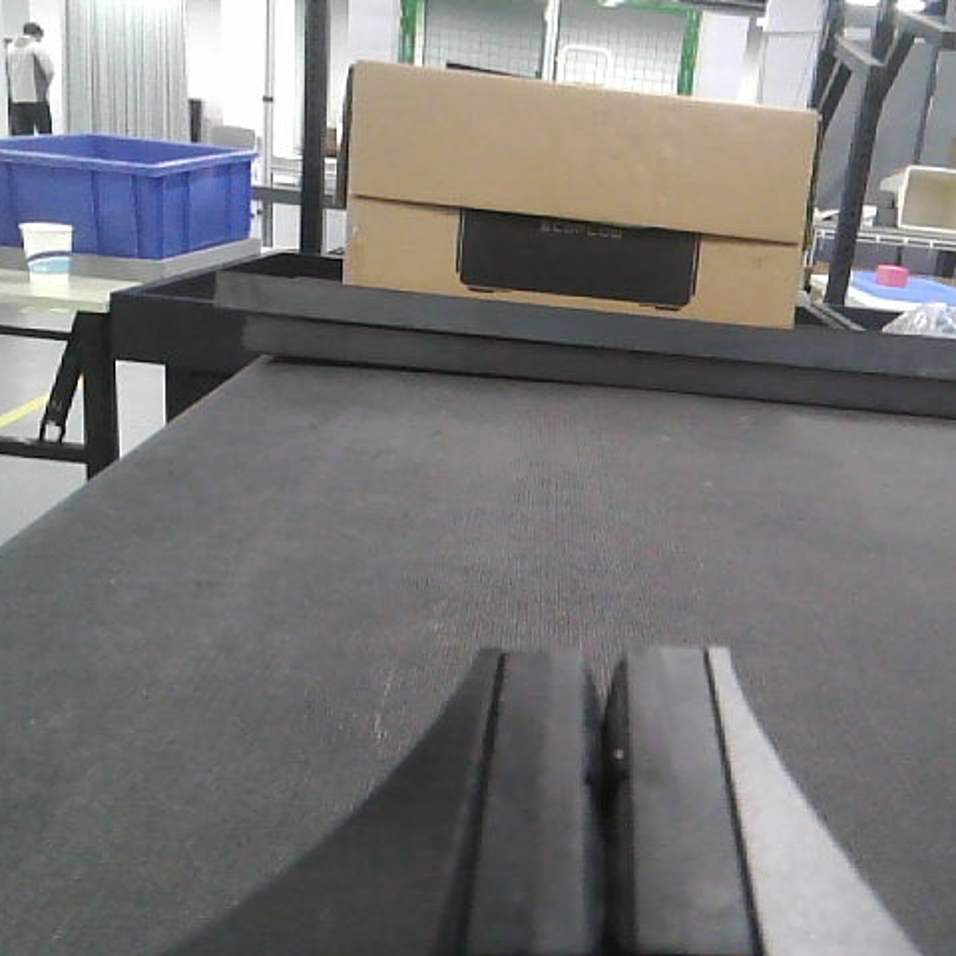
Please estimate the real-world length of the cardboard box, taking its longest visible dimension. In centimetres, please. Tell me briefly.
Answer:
Approximately 46.2 centimetres.
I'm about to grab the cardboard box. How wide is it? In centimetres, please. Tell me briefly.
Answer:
Just about 21.2 centimetres.
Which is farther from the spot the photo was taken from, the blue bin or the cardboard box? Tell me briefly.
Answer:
It's the blue bin.
